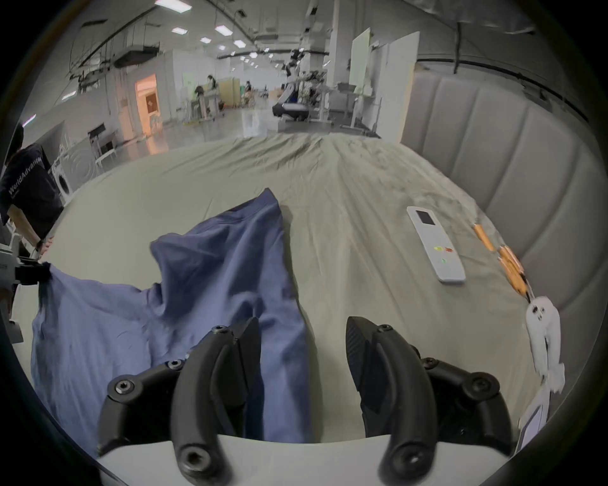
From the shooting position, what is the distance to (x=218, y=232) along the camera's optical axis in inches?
7.67

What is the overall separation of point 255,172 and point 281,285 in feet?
0.88

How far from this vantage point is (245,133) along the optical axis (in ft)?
8.08

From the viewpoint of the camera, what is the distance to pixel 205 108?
3.81 metres

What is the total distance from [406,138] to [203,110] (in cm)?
591.4

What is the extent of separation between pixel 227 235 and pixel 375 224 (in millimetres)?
204

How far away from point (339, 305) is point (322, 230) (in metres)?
0.10

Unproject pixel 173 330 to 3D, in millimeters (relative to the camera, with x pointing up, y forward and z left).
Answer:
(-87, 133, 130)

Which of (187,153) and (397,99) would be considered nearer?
(187,153)

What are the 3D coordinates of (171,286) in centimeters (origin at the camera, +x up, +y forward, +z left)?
(-4.4, 14.6, 13.5)

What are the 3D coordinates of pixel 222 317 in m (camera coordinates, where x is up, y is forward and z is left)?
(-0.069, 0.145, 0.075)

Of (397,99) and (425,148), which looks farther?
(397,99)

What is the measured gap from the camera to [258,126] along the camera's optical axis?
2.76m

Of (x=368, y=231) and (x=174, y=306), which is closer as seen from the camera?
(x=174, y=306)

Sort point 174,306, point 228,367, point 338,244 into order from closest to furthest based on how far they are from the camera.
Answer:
point 228,367
point 174,306
point 338,244

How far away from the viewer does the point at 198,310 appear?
15.5 cm

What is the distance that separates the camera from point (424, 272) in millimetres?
195

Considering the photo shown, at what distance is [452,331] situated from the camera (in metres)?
0.14

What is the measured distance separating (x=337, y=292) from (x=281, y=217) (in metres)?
0.12

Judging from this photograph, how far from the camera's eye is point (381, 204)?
0.29 m

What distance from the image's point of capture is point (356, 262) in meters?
0.20

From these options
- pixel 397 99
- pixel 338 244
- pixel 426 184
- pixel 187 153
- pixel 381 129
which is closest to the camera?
pixel 338 244

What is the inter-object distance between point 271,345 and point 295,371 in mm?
30
